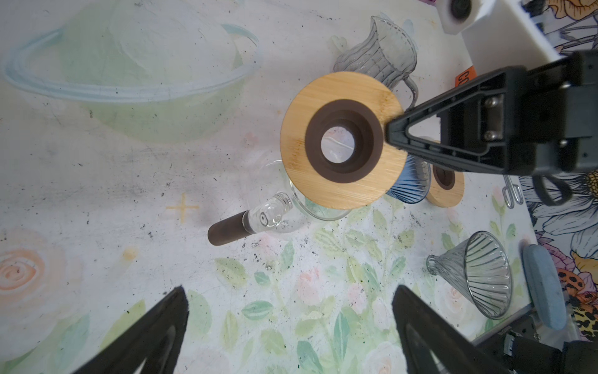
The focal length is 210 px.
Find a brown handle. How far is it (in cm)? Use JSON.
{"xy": [227, 230], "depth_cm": 19.1}
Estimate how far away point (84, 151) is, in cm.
21.6
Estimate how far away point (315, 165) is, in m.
0.163
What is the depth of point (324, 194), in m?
0.165
